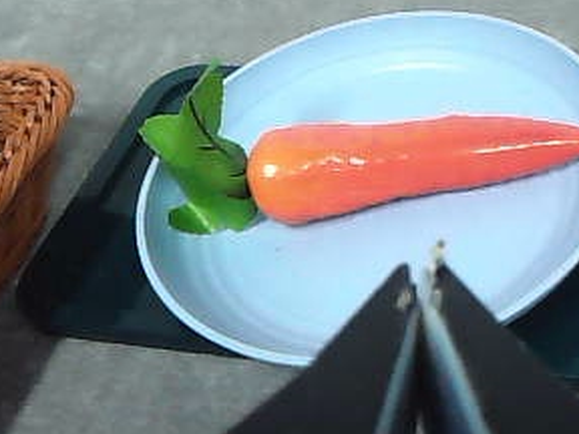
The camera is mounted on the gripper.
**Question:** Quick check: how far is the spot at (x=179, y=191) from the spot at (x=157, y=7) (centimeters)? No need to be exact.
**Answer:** 20 centimeters

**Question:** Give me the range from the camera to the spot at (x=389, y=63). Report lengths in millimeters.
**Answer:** 419 millimeters

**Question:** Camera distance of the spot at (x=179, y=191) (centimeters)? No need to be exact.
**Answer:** 39 centimeters

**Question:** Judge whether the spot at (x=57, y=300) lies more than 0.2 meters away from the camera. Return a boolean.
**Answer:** True

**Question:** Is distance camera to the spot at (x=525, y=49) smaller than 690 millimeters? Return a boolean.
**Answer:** True

